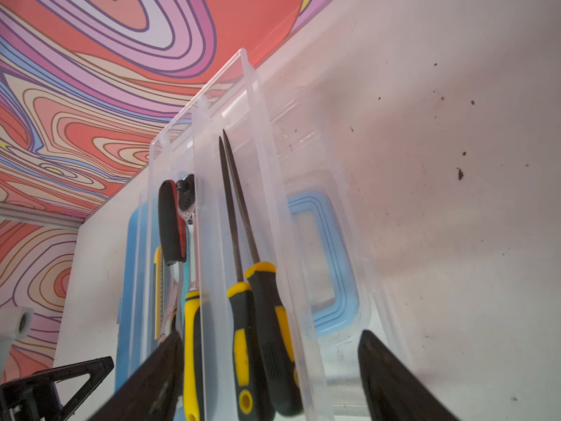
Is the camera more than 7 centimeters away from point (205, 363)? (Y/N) Y
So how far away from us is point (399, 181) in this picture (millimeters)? It's 209 millimeters away.
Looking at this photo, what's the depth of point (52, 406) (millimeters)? Roughly 221 millimeters.
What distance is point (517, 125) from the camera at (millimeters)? I'd estimate 173 millimeters.
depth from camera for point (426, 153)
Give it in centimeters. I'd estimate 20.1 centimeters.
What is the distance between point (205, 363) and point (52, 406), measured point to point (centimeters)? 23.6 centimeters or so.
